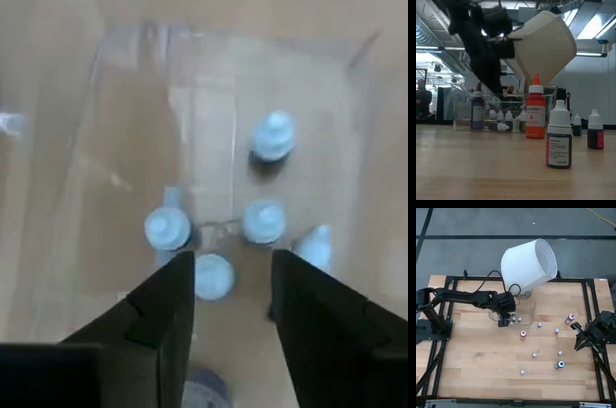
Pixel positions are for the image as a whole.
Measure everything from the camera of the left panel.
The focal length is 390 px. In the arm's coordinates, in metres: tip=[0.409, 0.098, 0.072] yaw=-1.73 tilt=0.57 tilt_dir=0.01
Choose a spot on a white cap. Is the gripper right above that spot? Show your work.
White cap: at (210, 278)
Where the gripper would land: (238, 271)
Offset right in the image ≈ -0.010 m
Offset up in the image ≈ -0.004 m
Image right, in the arm's axes = (cos(yaw), sin(yaw)) = (cos(-1.73), sin(-1.73)) = (-0.159, -0.987)
Image up, in the arm's axes = (-sin(yaw), cos(yaw)) = (0.987, -0.159)
Move = offset right * image right + offset up * image up = -0.010 * (-0.159, -0.987) + (-0.004) * (0.987, -0.159) = (-0.002, 0.011) m
Target = tip + move = (0.409, 0.098) + (-0.002, 0.011) = (0.407, 0.109) m
Distance to move = sqrt((-0.002)^2 + 0.011^2) = 0.011 m
Lined up (within 0.02 m)? 0.011 < 0.02, so yes
